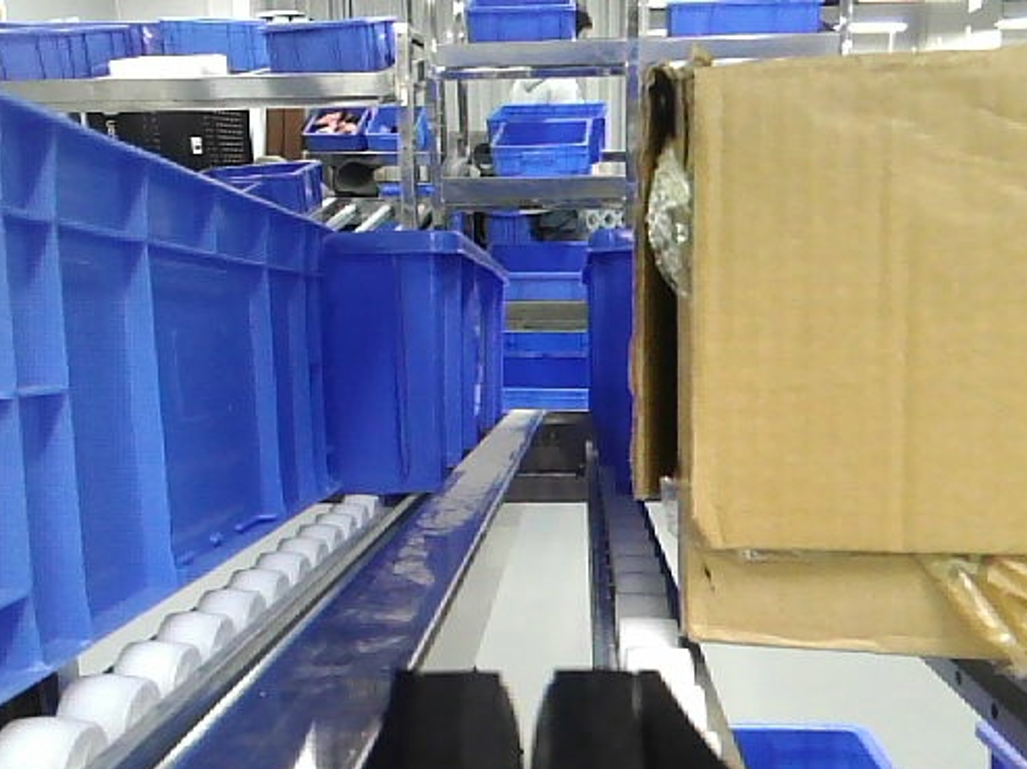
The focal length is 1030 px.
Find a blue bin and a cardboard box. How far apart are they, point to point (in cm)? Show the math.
Blue bin: pixel (69, 354), depth ≈ 32.2 cm
Cardboard box: pixel (922, 310), depth ≈ 33.3 cm
Difference across the image ≈ 26.8 cm
Depth difference = 33.3 − 32.2 = 1.1 cm
Straight-line distance = √(difference across the image² + depth difference²) = √(26.8² + 1.1²) = 26.8 cm
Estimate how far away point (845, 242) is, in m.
0.34
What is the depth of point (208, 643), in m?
0.37
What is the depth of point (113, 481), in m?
0.35
